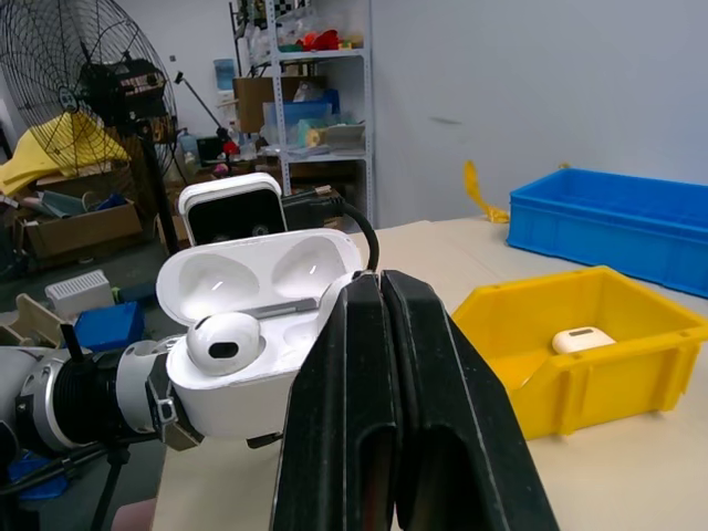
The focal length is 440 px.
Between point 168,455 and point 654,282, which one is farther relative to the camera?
point 654,282

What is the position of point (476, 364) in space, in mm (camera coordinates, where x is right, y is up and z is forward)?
(19, -15, 66)

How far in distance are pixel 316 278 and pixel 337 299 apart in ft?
0.30

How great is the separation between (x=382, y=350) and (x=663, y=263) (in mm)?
606

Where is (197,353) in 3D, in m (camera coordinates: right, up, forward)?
(-0.047, -0.026, 0.132)

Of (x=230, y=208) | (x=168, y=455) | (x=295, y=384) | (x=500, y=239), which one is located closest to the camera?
(x=295, y=384)

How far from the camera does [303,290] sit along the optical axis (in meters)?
0.17

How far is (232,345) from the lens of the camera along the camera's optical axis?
0.14 meters

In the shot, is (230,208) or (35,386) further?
(35,386)

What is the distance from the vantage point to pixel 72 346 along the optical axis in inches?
10.49

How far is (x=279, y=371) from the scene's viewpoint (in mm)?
132

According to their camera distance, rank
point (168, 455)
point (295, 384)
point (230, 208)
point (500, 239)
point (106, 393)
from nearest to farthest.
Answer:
point (295, 384) < point (230, 208) < point (106, 393) < point (168, 455) < point (500, 239)

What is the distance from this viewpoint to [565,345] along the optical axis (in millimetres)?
405

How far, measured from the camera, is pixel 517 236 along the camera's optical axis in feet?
2.24

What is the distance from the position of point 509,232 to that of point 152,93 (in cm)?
101.5

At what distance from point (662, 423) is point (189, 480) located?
36.1 cm

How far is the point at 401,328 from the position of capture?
0.07 metres

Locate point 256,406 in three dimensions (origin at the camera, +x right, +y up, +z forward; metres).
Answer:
(-0.029, -0.043, 0.133)

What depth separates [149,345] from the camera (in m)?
0.27

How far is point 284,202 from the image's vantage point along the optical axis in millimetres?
202

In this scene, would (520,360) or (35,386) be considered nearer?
(35,386)

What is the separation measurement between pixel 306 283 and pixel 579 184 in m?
0.74

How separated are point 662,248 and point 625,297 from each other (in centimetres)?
19.6
